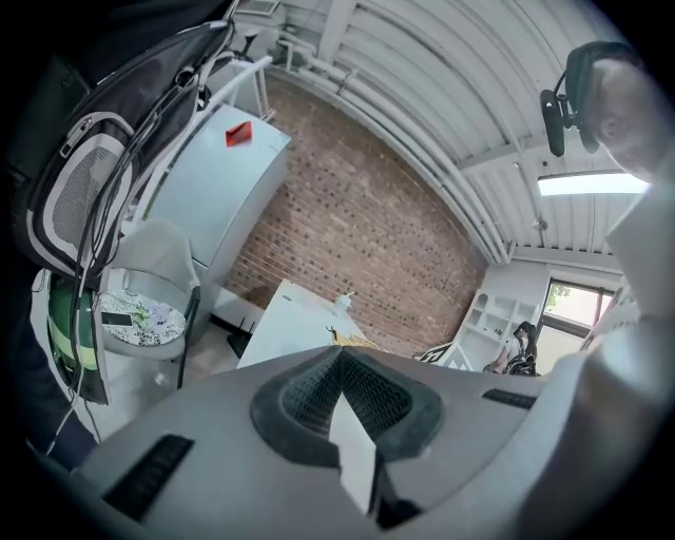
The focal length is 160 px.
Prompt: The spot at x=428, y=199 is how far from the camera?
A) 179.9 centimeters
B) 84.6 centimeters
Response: A) 179.9 centimeters

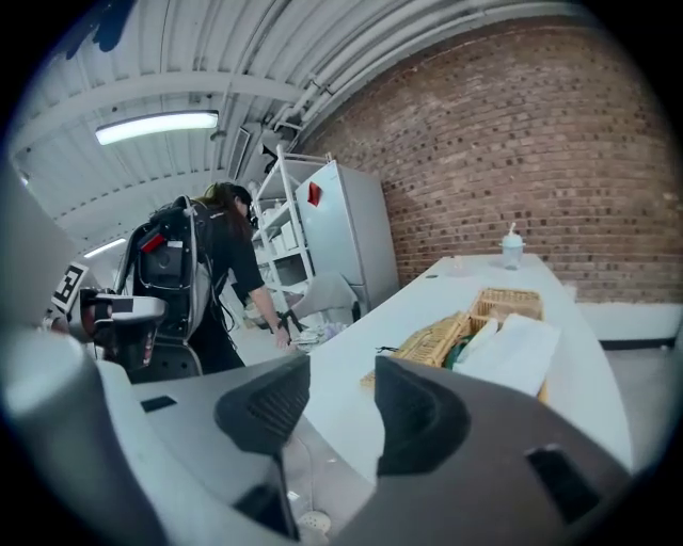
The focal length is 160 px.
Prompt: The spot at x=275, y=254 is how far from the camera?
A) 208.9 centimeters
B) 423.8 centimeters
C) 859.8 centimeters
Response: A) 208.9 centimeters

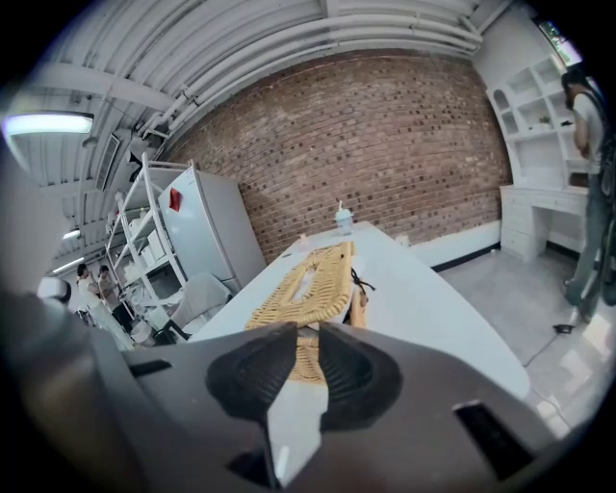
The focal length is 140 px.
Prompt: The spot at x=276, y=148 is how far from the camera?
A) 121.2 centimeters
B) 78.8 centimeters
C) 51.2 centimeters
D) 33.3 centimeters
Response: A) 121.2 centimeters

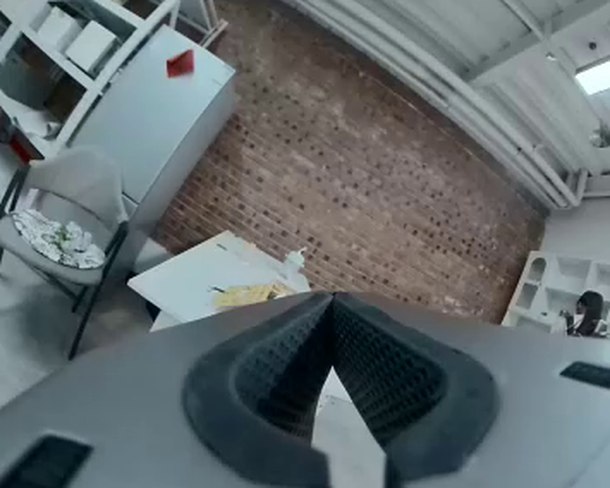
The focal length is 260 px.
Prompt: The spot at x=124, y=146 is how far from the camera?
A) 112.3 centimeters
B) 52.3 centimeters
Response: A) 112.3 centimeters

